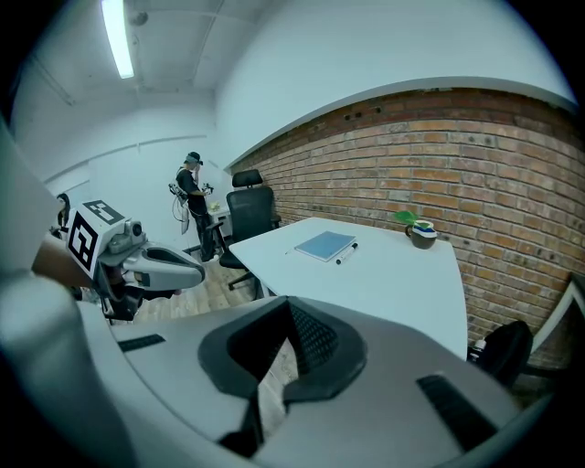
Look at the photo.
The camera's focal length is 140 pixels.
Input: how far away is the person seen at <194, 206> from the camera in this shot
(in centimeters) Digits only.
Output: 159.7
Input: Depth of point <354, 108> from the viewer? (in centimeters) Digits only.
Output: 61.9
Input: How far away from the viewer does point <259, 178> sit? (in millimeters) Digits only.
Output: 1456
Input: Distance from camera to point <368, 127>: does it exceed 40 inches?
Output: no
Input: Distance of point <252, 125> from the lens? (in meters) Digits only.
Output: 1.220
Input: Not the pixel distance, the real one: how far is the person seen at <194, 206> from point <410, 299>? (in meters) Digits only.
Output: 2.110
